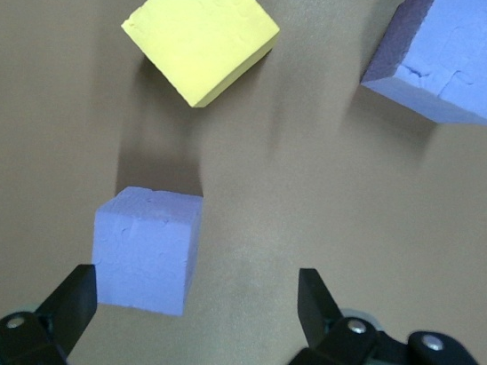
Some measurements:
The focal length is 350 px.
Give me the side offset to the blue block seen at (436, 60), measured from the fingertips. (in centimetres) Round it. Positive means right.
12

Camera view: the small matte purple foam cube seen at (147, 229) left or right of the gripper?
left

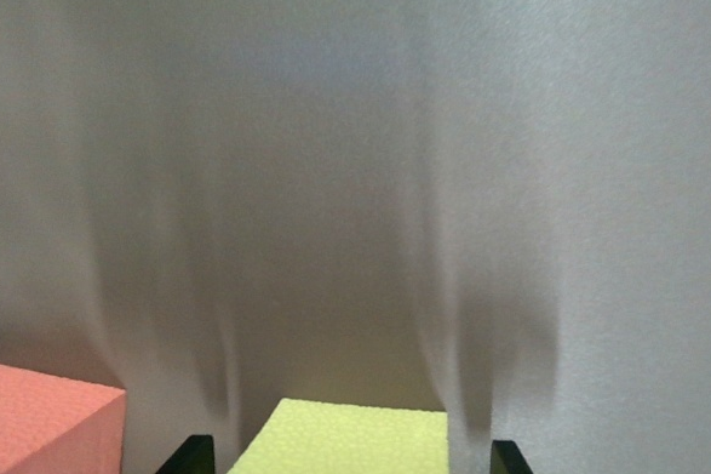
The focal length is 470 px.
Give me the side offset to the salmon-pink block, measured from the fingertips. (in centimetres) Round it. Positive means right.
-9

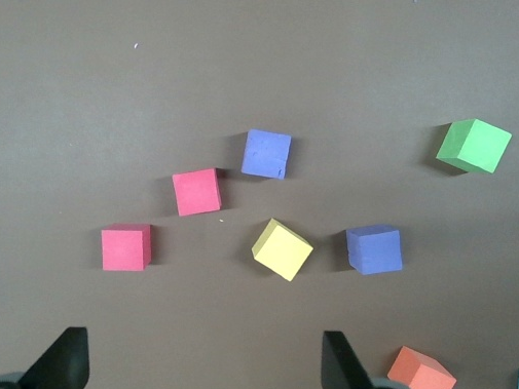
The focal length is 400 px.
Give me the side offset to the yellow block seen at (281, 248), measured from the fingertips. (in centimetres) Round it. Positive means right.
8

